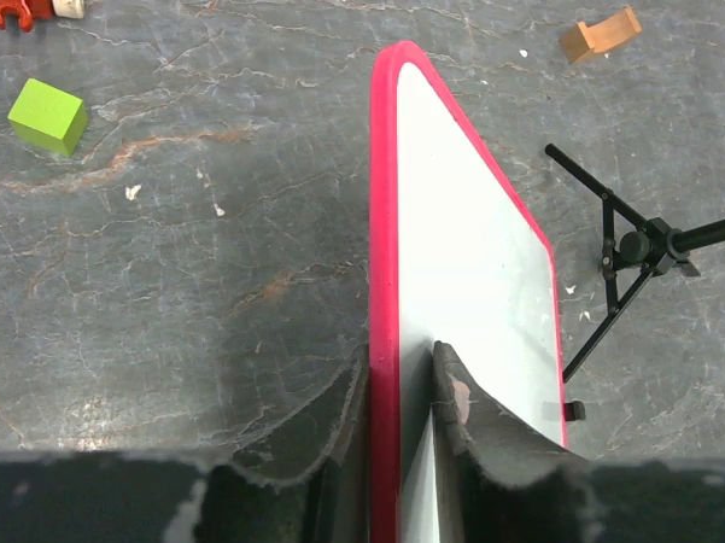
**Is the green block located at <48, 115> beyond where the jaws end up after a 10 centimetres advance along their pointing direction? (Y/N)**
Y

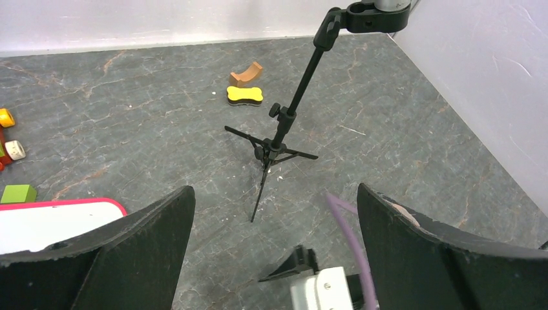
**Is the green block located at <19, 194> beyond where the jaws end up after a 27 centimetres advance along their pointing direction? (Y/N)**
N

